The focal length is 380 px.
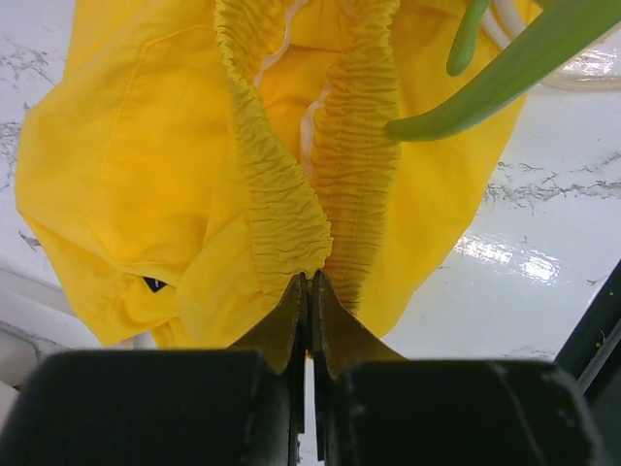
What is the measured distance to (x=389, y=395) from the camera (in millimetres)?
32

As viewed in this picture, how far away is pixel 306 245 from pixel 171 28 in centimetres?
11.7

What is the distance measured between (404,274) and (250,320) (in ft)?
0.27

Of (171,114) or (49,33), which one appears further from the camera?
(49,33)

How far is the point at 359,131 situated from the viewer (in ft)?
0.53

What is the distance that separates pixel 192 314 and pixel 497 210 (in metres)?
0.17

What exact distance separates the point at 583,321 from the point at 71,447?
0.810 feet

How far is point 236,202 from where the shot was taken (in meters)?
0.18

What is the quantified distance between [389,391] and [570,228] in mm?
206

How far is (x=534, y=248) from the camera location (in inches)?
7.96

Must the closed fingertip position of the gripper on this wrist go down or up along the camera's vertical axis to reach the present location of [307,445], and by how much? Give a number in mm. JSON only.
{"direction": "down", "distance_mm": 42}

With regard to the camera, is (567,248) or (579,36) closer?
(579,36)

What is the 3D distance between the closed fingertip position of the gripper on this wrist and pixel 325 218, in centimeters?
2.6

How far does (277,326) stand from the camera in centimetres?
9.3

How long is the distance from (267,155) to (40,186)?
0.14m

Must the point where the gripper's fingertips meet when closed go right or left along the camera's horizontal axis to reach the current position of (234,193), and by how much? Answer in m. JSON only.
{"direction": "left", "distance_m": 0.038}

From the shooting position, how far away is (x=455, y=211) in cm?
19.3

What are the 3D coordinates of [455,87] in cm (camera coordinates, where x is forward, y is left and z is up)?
(17.7, -6.5, 6.9)

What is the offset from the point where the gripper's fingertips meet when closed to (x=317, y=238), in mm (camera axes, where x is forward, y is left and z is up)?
(5, -2, 17)

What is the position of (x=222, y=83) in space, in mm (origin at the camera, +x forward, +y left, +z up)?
(193, 48, 77)

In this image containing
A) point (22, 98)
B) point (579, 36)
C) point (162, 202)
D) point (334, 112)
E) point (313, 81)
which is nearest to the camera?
point (579, 36)

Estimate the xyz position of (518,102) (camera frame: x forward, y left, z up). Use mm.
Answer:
(181, -97, 63)

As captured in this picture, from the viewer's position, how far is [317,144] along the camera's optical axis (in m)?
0.17

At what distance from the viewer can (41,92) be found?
245 millimetres

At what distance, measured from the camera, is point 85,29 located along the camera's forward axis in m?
0.20

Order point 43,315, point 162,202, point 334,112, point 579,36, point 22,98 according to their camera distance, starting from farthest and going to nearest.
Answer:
point 43,315 → point 22,98 → point 162,202 → point 334,112 → point 579,36

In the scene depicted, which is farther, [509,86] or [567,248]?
[567,248]
